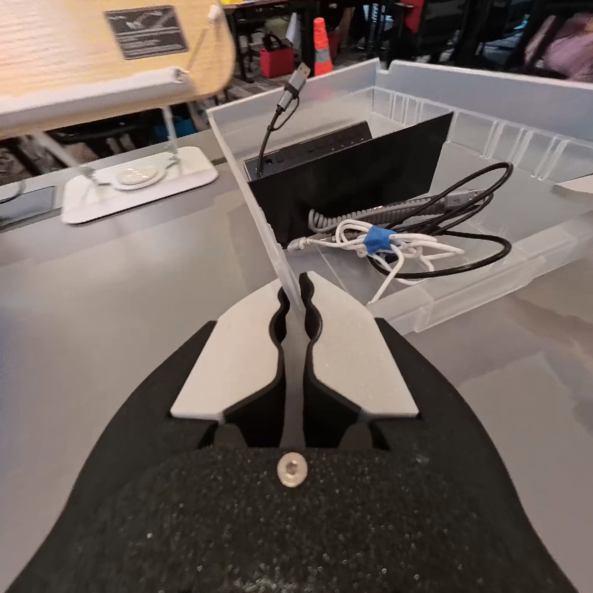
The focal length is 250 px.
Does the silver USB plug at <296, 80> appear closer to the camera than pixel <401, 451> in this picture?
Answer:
no
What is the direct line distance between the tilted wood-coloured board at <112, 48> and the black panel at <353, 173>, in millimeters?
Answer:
roughly 289 mm
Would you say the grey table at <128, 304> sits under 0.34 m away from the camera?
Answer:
yes
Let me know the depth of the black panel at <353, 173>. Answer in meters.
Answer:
roughly 0.221 m
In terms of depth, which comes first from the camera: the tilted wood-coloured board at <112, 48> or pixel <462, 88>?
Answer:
pixel <462, 88>
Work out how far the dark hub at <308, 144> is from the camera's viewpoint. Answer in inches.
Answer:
roughly 11.5 in
